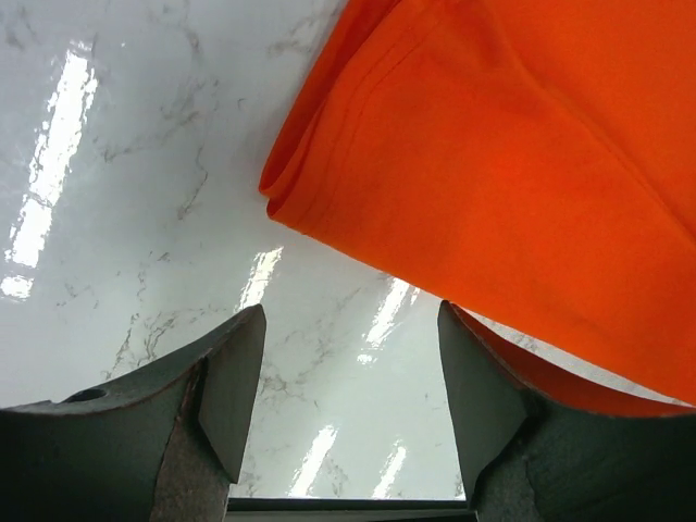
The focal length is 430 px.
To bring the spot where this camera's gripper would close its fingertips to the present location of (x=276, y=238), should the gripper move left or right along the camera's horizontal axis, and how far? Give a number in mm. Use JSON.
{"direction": "left", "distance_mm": 31}

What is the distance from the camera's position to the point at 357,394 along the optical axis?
0.233 meters

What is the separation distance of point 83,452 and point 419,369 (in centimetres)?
21.0

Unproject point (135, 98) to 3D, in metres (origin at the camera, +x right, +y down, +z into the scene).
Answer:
(-0.075, -0.056, 0.145)

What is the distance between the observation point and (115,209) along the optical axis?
15.5 cm

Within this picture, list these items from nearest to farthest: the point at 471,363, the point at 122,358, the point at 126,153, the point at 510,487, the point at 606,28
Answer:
the point at 510,487, the point at 471,363, the point at 126,153, the point at 122,358, the point at 606,28

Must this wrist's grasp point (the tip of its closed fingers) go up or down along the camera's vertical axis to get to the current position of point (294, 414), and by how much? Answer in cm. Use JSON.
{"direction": "down", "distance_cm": 6.1}

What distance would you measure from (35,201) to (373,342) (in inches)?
6.19

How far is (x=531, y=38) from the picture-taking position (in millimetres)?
195

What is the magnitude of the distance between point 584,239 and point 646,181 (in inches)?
2.15

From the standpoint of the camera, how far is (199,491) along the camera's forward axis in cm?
8.7

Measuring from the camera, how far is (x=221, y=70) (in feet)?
0.500

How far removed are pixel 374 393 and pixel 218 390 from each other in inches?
6.01

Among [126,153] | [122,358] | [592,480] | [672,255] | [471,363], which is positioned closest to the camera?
[592,480]

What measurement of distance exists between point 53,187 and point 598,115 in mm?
256

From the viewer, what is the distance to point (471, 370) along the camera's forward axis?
4.25 inches

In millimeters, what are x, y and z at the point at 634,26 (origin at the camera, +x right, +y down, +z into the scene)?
(144, -121, 215)

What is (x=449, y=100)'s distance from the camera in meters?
0.190

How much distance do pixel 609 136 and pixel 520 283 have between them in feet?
0.314

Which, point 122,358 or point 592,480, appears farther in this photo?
point 122,358

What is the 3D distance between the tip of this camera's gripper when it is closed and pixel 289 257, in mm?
52

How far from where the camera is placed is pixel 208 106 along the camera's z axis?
15.5 centimetres

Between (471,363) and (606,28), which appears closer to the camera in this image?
(471,363)

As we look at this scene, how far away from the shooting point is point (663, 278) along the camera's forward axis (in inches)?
12.17

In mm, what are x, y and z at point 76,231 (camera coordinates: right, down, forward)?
(-100, -11, 152)

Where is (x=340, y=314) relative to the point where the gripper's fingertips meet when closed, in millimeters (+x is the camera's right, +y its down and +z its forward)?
(-5, 7, 61)

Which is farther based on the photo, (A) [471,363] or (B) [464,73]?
(B) [464,73]
